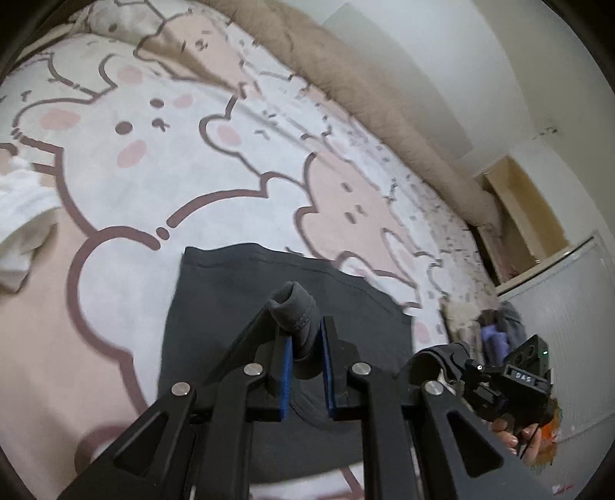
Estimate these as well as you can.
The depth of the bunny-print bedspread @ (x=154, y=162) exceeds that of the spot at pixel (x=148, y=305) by 5.4 centimetres.
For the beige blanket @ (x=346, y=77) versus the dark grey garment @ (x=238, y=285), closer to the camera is the dark grey garment.
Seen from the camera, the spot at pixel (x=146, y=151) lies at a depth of 19.4 centimetres.
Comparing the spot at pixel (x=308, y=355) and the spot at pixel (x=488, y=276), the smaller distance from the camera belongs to the spot at pixel (x=308, y=355).
